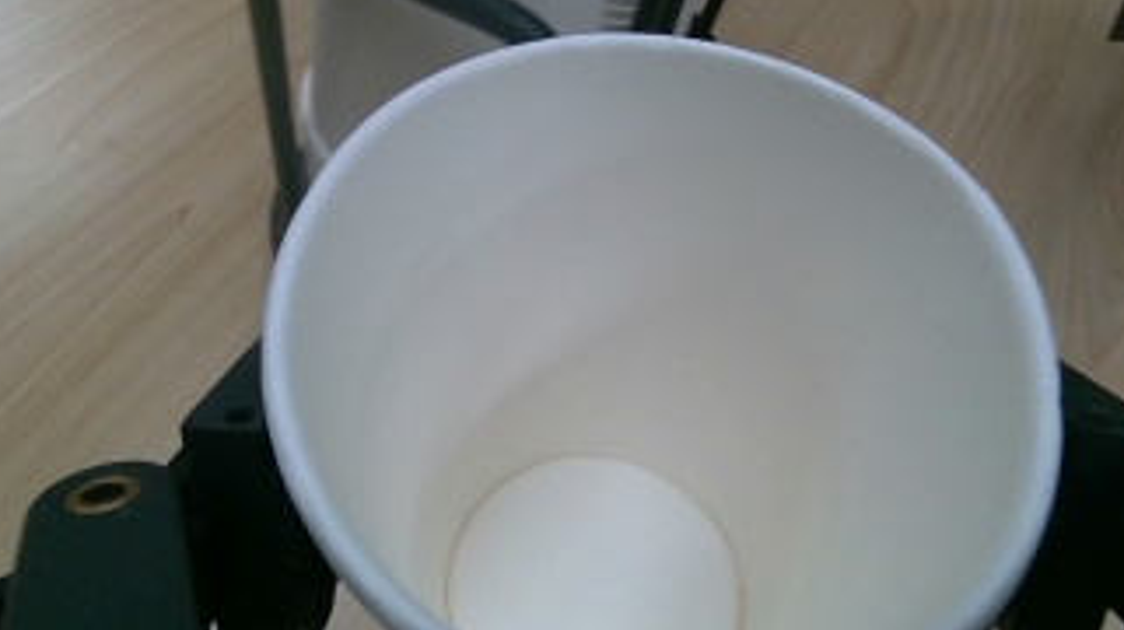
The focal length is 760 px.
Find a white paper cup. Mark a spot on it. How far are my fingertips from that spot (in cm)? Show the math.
Where the fingertips would meet: pixel (611, 376), depth ≈ 11.4 cm
White paper cup: pixel (663, 355), depth ≈ 11.4 cm
Ahead = object depth - fingertip depth = 11.4 - 11.4 = 0.0 cm
Right of the fingertips ≈ 0.8 cm
Down from the fingertips ≈ -0.3 cm
Distance = √(ahead² + right² + down²) = √(0.0² + 0.8² + (-0.3)²) = 0.9 cm
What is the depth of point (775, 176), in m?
0.091
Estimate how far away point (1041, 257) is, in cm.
29.4
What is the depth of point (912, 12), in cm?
36.1
